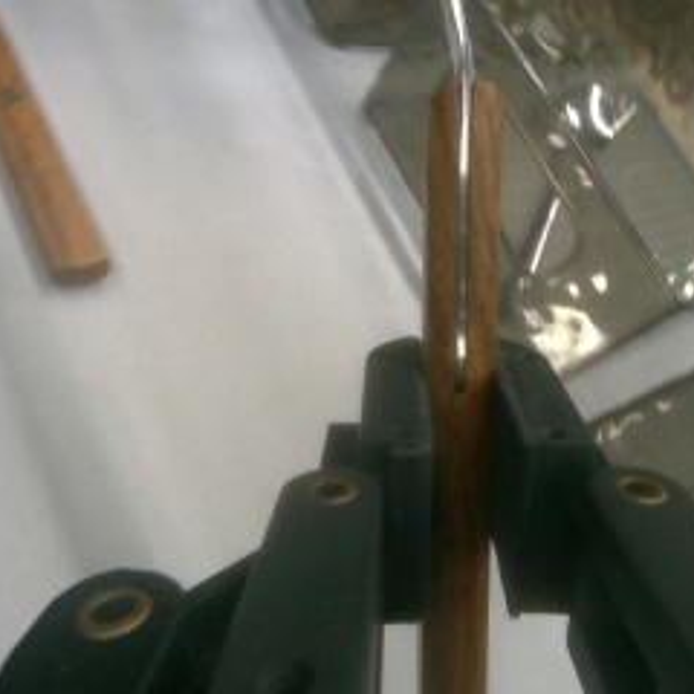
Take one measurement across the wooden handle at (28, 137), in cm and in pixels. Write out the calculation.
Actual size ~ 1.3 cm
Edge pixels: (5, 148), (47, 129)
Size in pixels = sqrt((47 - 5)**2 + (148 - 129)**2) = 46 px
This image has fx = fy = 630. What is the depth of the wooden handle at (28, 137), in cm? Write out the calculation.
Distance from the camera = focal length * actual size / size in pixels = 630 * 1.3 / 46 = 17.8 cm
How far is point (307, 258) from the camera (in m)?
0.23
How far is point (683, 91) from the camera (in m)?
0.41
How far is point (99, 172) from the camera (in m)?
0.20
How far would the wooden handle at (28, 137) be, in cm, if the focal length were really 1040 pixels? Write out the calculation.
Distance from the camera = focal length * actual size / size in pixels = 1040 * 1.3 / 46 = 29.4 cm
